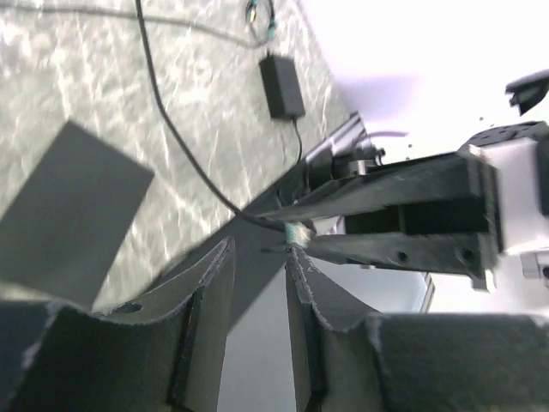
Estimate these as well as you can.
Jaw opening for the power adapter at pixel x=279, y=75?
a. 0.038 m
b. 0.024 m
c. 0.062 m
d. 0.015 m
c. 0.062 m
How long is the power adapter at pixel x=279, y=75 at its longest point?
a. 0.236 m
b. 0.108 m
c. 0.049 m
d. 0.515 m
b. 0.108 m
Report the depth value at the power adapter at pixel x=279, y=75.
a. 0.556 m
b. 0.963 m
a. 0.556 m
